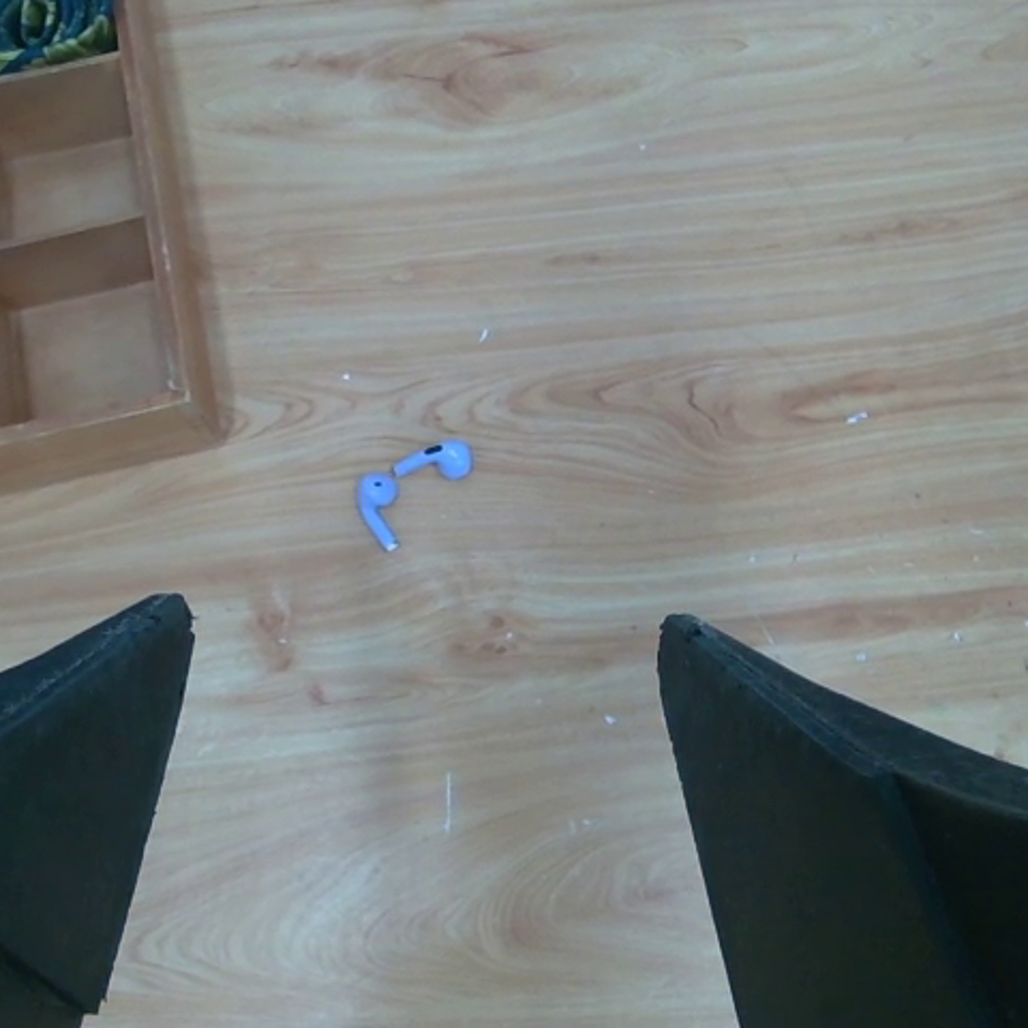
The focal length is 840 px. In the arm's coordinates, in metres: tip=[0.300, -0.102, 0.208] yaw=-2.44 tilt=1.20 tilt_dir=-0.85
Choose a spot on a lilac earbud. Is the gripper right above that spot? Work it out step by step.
Lilac earbud: at (378, 491)
Spot straight below the gripper: (441, 723)
Offset right in the image ≈ -0.028 m
Offset up in the image ≈ 0.092 m
Image right, in the arm's axes = (cos(yaw), sin(yaw)) = (cos(-2.44), sin(-2.44)) = (-0.764, -0.645)
Image up, in the arm's axes = (-sin(yaw), cos(yaw)) = (0.645, -0.764)
Move = offset right * image right + offset up * image up = -0.028 * (-0.764, -0.645) + 0.092 * (0.645, -0.764) = (0.081, -0.052) m
Goal = tip + move = (0.300, -0.102) + (0.081, -0.052) = (0.381, -0.154) m
Distance to move = sqrt(0.081^2 + (-0.052)^2) = 0.096 m
Lined up (within 0.02 m)? 0.096 >= 0.02, so no
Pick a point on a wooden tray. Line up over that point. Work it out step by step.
Wooden tray: at (35, 354)
Spot straight below the gripper: (441, 723)
Offset right in the image ≈ -0.189 m
Offset up in the image ≈ 0.158 m
Image right, in the arm's axes = (cos(yaw), sin(yaw)) = (cos(-2.44), sin(-2.44)) = (-0.764, -0.645)
Image up, in the arm's axes = (-sin(yaw), cos(yaw)) = (0.645, -0.764)
Move = offset right * image right + offset up * image up = -0.189 * (-0.764, -0.645) + 0.158 * (0.645, -0.764) = (0.246, 0.001) m
Goal = tip + move = (0.300, -0.102) + (0.246, 0.001) = (0.546, -0.101) m
Distance to move = sqrt(0.246^2 + 0.001^2) = 0.246 m
Lined up already (within 0.02 m)? 0.246 >= 0.02, so no
